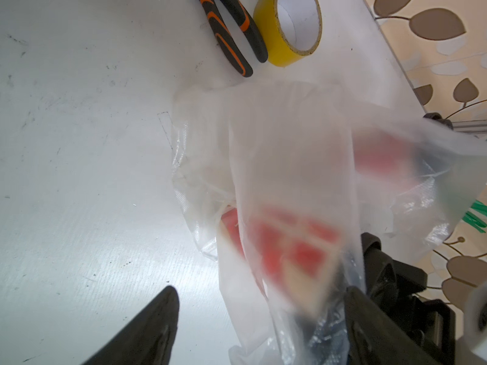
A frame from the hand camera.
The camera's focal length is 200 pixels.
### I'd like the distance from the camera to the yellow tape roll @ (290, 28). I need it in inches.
12.6 inches.

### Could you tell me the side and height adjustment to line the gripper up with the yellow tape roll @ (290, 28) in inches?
Right: 1.7 inches / up: 5.7 inches.

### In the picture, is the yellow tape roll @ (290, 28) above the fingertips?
Yes.

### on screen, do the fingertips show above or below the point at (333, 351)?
Above.

